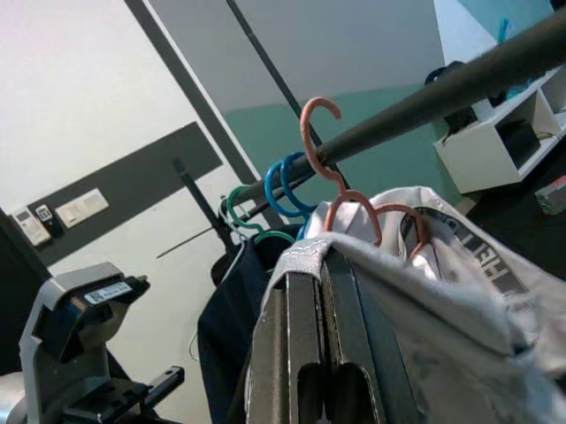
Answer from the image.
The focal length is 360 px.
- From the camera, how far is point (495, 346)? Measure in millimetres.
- 124 millimetres
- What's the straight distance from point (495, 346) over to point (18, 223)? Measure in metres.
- 1.438 metres
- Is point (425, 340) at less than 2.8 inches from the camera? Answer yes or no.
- no
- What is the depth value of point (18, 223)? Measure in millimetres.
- 1186 millimetres
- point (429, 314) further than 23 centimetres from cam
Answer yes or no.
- no
